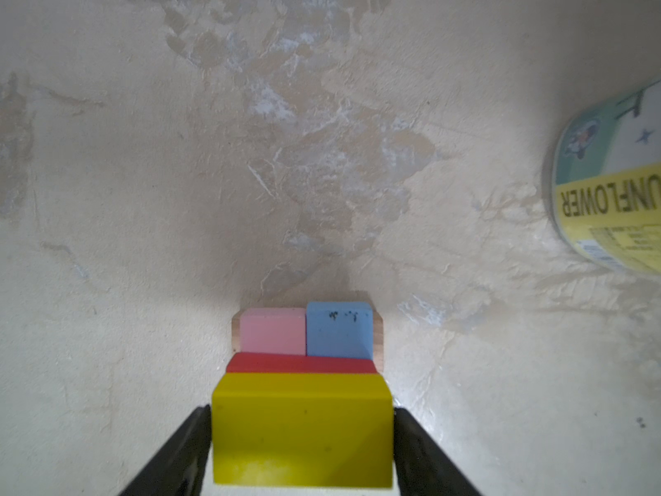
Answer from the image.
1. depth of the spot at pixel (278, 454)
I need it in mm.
92 millimetres
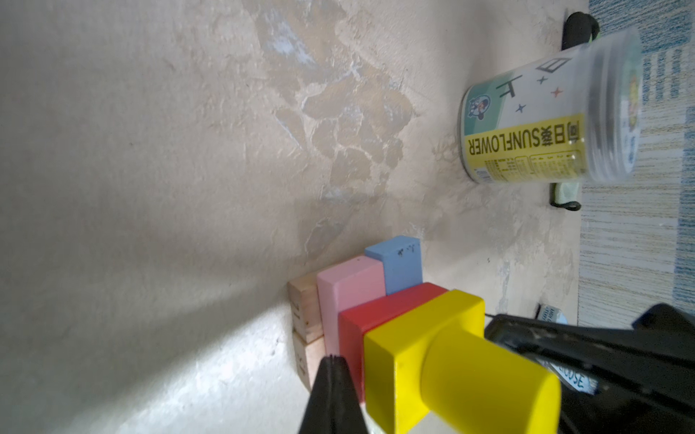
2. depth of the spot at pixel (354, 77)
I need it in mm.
138 millimetres
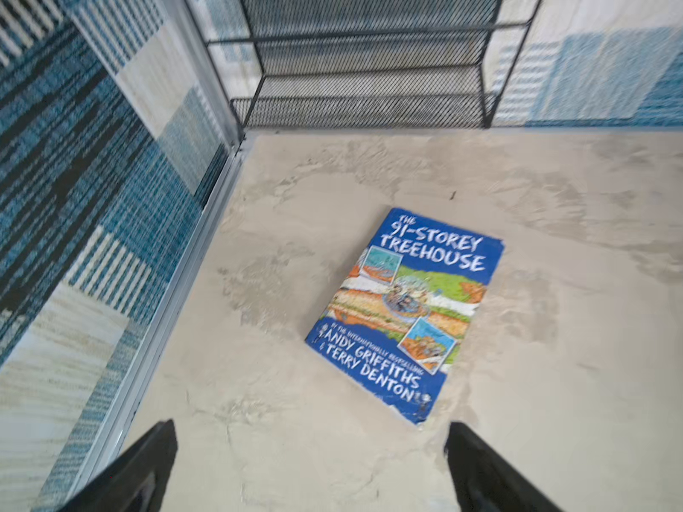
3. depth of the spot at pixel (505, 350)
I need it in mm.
308 millimetres
